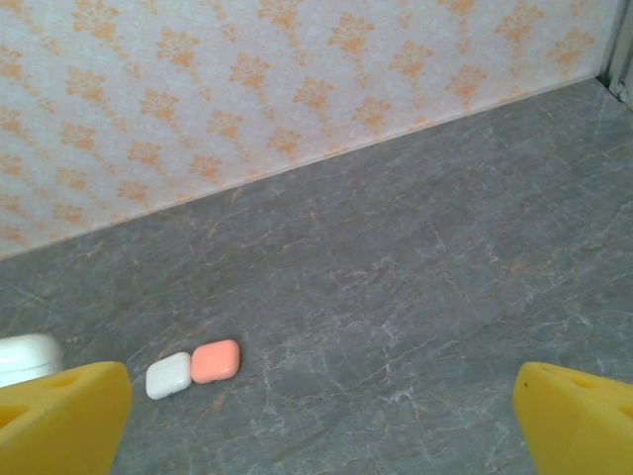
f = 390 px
Horizontal alignment with the white charging case located at (30, 356) requires moving which way, left or right?
Left.
how far till the fingertips are even with the white charging case located at (30, 356)
Report lengths in centimeters.
About 8.6 centimetres along the axis.
Lateral offset, tool tip to the small white pebble-like case located at (168, 376), in centimeters?
Roughly 18.0 centimetres to the left.
From the fingertips, how far forward (along the gripper axis) is the small white pebble-like case located at (168, 376), in centimeters?
26.6 centimetres ahead.
